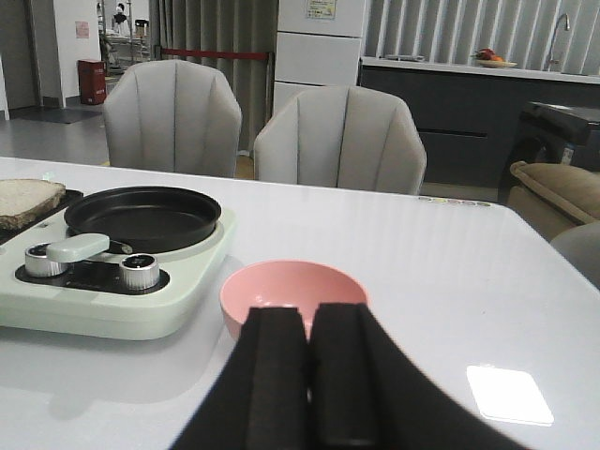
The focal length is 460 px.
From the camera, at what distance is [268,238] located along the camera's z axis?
664mm

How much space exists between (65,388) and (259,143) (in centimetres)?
97.5

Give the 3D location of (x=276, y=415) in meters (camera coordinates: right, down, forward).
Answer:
(-0.003, 0.033, 0.075)

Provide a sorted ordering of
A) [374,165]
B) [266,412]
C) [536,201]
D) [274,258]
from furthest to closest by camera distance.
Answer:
[536,201], [374,165], [274,258], [266,412]

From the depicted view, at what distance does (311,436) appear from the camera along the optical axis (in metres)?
0.08

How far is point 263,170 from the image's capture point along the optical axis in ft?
4.22

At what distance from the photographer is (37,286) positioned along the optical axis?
389 millimetres

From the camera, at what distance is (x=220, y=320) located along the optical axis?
1.517ft

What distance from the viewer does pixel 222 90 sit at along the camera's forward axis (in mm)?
1733

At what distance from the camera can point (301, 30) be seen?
3.11 m

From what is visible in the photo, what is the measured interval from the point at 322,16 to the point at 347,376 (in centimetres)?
325.3

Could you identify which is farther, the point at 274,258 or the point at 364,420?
the point at 274,258

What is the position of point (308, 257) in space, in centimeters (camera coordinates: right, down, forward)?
(1.5, 5.8, 61.5)

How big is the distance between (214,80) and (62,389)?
1.54 meters

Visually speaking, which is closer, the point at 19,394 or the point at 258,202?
the point at 19,394

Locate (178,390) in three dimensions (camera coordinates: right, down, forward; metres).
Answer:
(-0.095, 0.141, 0.371)

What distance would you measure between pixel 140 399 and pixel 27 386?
9.0 centimetres

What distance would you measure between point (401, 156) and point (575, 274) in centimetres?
66.9

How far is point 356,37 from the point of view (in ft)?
10.03

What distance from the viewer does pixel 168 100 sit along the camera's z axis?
176.2cm

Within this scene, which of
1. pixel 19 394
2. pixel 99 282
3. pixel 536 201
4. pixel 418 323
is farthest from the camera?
pixel 536 201

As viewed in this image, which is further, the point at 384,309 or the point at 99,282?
the point at 384,309

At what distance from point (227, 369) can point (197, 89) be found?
177.4 centimetres
